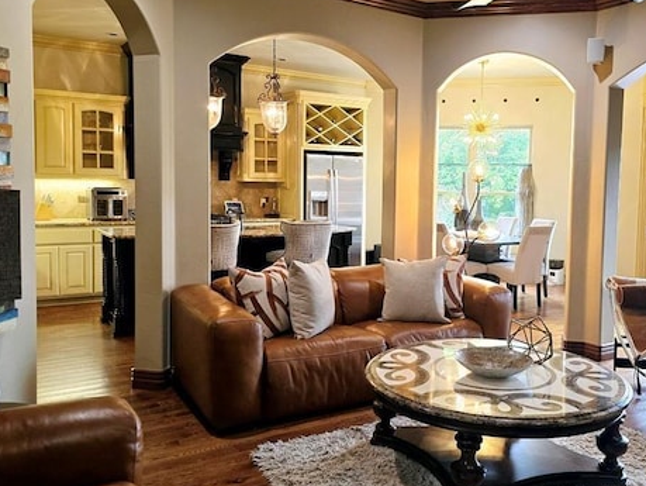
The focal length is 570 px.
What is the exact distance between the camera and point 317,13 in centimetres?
447

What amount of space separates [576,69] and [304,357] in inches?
131

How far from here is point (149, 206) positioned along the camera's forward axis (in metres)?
3.91

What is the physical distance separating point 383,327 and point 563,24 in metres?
3.00

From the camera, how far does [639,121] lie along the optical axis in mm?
5997

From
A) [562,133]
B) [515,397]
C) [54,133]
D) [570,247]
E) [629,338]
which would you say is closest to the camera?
[515,397]

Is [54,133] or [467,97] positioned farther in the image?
[467,97]

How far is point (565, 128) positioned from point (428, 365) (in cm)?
627

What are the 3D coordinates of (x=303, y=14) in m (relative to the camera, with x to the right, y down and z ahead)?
(-0.15, -1.79, 4.41)

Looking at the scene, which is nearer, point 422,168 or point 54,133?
point 422,168

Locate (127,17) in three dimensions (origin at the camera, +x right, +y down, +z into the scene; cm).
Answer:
(-123, -142, 366)

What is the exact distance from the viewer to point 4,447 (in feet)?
6.04

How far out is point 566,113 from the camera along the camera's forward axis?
26.2 feet

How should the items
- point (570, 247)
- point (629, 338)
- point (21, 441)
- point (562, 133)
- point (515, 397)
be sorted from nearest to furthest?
point (21, 441)
point (515, 397)
point (629, 338)
point (570, 247)
point (562, 133)

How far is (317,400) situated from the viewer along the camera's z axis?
11.8ft

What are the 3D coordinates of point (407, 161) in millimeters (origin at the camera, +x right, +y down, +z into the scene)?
(769, -741, 5099)

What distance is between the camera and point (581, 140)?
15.3ft

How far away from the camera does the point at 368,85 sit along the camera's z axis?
863 centimetres

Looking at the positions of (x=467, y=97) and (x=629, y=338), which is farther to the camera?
(x=467, y=97)

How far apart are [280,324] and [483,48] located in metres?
2.98

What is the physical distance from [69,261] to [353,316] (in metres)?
3.92

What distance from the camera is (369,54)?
4745 millimetres

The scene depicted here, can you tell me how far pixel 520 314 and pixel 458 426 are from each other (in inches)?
168
